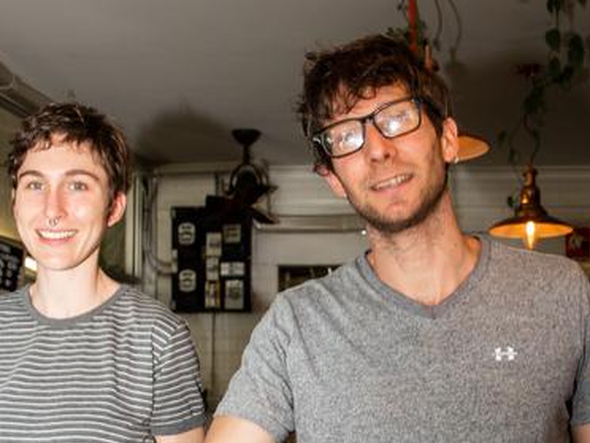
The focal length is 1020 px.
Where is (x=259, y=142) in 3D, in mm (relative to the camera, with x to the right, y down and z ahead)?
(-243, -545, 7074)

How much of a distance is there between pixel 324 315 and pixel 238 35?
3.35 m

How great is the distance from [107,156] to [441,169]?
0.60 m

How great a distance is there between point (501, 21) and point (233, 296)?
378 cm

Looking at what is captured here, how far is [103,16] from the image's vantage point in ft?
15.1

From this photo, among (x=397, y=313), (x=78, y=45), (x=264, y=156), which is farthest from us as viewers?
(x=264, y=156)

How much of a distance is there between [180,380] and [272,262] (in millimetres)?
6164

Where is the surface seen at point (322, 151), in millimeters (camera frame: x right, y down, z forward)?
(46, -115, 1687)

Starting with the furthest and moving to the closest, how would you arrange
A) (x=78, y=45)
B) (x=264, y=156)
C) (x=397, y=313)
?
(x=264, y=156) → (x=78, y=45) → (x=397, y=313)

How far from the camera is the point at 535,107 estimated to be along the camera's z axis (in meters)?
3.99

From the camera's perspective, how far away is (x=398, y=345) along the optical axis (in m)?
1.56

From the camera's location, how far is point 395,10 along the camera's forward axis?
4.45 m

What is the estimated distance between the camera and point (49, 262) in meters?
1.75

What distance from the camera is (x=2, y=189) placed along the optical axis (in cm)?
545

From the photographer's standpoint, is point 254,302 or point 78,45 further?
point 254,302

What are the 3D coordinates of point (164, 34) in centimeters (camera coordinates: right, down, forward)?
(-60, -87, 481)

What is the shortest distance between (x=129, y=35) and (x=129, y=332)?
3283 mm

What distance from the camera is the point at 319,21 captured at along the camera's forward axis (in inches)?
181

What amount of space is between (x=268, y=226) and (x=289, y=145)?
987mm

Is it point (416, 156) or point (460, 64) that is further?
point (460, 64)

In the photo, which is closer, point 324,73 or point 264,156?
point 324,73

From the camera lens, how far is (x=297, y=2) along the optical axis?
4.37 metres

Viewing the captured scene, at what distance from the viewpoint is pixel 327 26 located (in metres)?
4.68
